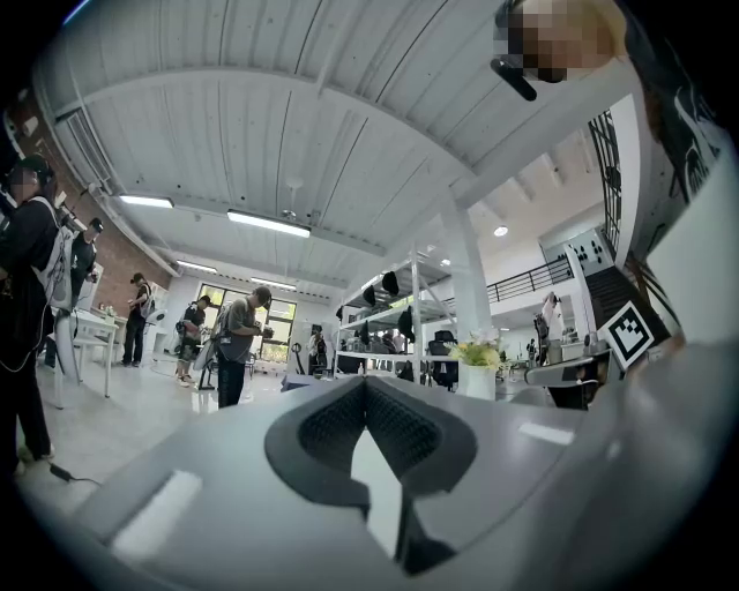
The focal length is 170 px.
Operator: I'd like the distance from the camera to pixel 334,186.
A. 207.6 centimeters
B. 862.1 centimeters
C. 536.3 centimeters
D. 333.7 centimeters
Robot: A. 207.6 centimeters
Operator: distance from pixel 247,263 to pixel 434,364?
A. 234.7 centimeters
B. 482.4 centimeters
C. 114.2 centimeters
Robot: B. 482.4 centimeters
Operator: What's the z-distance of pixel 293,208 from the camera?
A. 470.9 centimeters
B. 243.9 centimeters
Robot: B. 243.9 centimeters
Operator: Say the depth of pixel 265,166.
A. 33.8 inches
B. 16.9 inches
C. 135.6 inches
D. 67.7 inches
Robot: D. 67.7 inches
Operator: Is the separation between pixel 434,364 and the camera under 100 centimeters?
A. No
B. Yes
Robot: A. No
